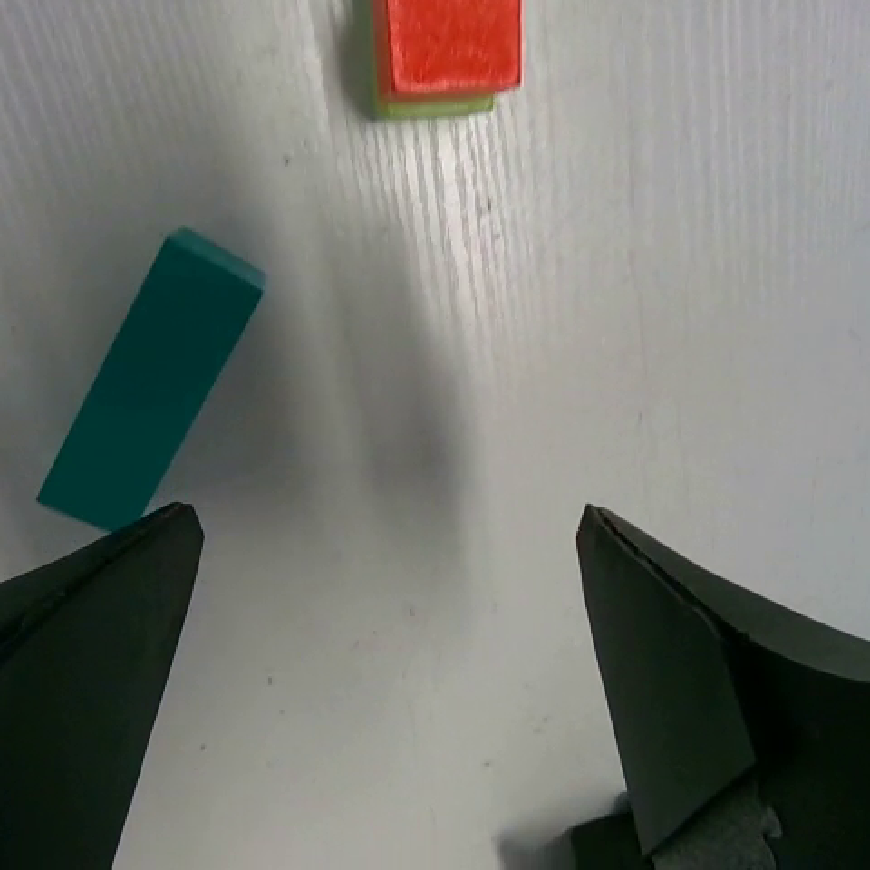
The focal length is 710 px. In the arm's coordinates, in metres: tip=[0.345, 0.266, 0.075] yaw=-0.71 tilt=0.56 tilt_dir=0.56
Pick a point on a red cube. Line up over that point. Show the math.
Red cube: pixel (448, 46)
Spot straight below the gripper: (357, 428)
Gap right in the picture ≈ 0.014 m
Gap up in the picture ≈ 0.091 m
Picture right, in the arm's axes = (cos(yaw), sin(yaw)) = (cos(-0.71), sin(-0.71)) = (0.758, -0.652)
Picture up, in the arm's axes = (-sin(yaw), cos(yaw)) = (0.652, 0.758)
Move = gap right × picture right + gap up × picture up = 0.014 × (0.758, -0.652) + 0.091 × (0.652, 0.758) = (0.070, 0.060) m
New position = tip + move = (0.345, 0.266) + (0.070, 0.060) = (0.415, 0.326) m
Length of the move = √(0.070² + 0.060²) = 0.092 m
Lined up to begin with (within 0.02 m)? 0.092 ≥ 0.02, so no
